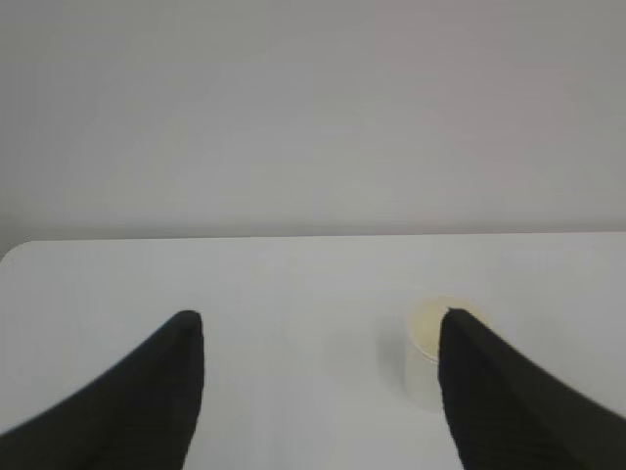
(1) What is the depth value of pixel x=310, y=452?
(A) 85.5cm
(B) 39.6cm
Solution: B
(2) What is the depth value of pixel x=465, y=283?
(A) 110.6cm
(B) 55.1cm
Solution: B
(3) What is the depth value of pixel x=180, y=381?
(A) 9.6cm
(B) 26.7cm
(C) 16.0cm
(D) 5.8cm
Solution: A
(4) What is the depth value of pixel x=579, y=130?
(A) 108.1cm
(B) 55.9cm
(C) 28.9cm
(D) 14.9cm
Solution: B
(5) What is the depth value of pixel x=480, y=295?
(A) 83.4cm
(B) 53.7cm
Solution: B
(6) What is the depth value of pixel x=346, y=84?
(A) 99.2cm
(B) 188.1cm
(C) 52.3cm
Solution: C
